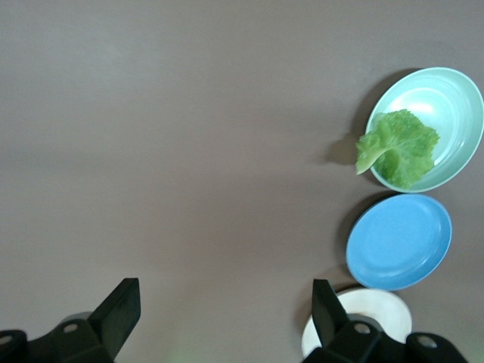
the crinkled green lettuce sideways correction: Right: 26 centimetres.
wrist image vertical delta from the gripper's centerline to the crinkled green lettuce: Up: 10 centimetres.
